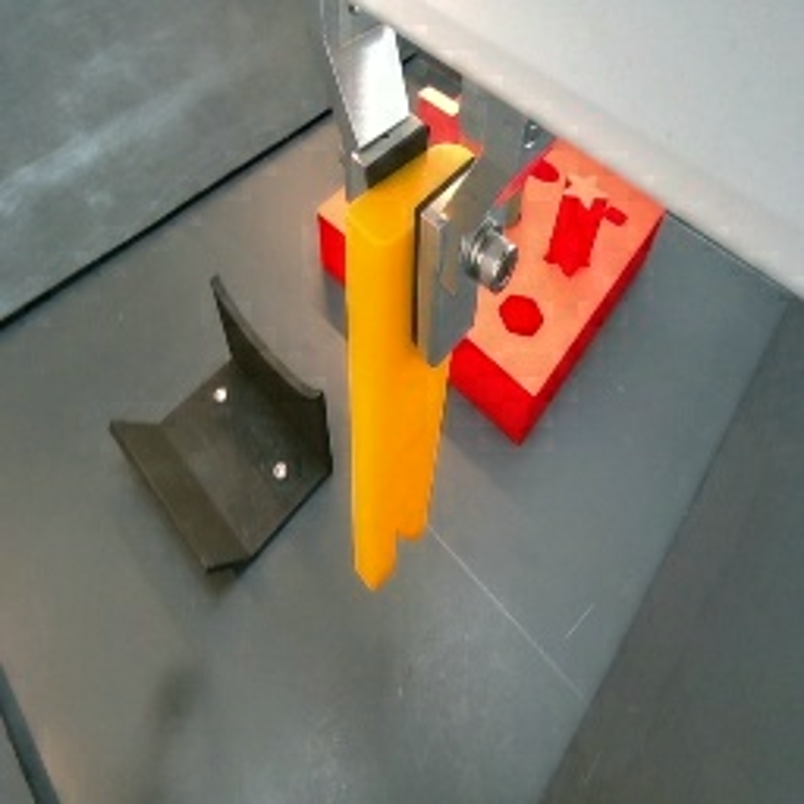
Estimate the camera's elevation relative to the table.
0.327 m
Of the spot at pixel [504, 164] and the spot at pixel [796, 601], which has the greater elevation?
The spot at pixel [504, 164]
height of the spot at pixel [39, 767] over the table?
0.000 m
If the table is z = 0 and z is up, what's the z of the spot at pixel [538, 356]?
0.050 m
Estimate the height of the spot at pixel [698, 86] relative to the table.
0.297 m
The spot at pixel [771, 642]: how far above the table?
0.065 m
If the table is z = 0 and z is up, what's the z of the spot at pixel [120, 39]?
0.094 m
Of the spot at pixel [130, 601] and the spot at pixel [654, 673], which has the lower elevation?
The spot at pixel [130, 601]
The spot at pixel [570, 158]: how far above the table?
0.049 m
